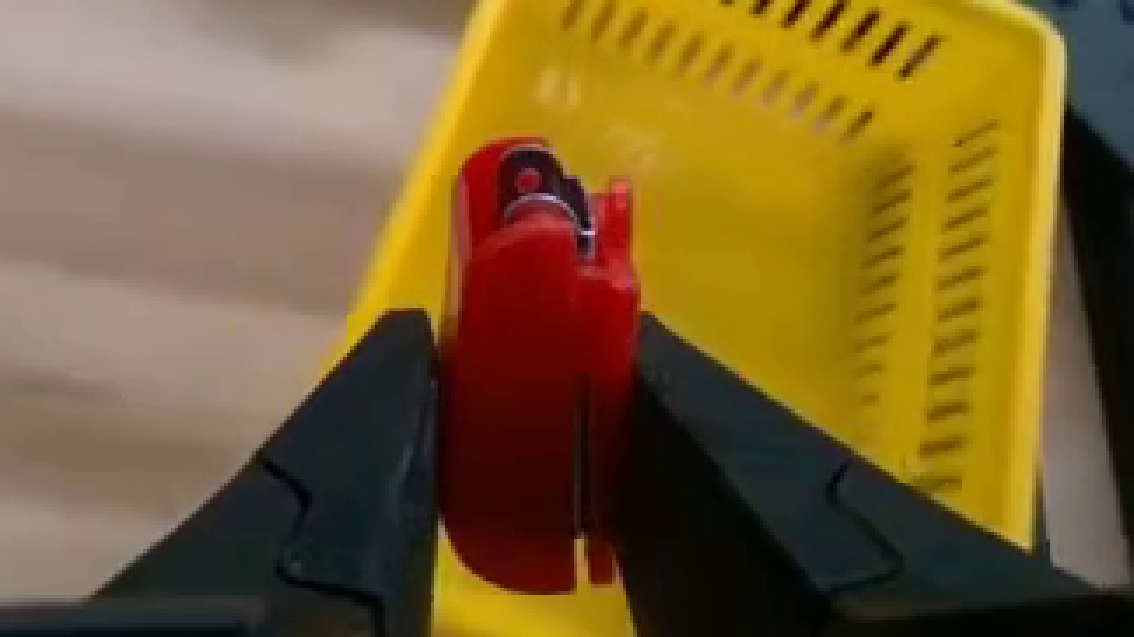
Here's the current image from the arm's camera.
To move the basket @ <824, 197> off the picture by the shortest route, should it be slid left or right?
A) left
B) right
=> B)
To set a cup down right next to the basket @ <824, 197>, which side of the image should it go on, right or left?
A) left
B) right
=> B)
